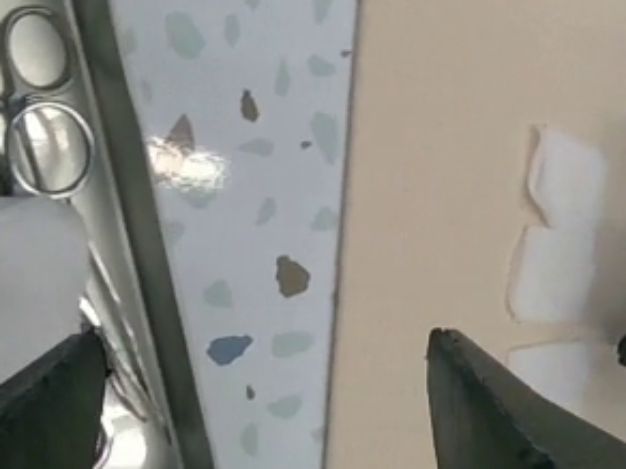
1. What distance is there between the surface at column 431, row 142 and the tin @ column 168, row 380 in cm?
~15.8 cm
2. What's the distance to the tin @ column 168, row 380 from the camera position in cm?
~29.9 cm
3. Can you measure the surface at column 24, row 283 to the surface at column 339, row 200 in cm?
~14.3 cm
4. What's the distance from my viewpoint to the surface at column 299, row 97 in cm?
~32.7 cm
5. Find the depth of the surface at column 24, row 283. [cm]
~24.3 cm
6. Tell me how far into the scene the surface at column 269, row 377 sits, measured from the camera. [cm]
~33.5 cm
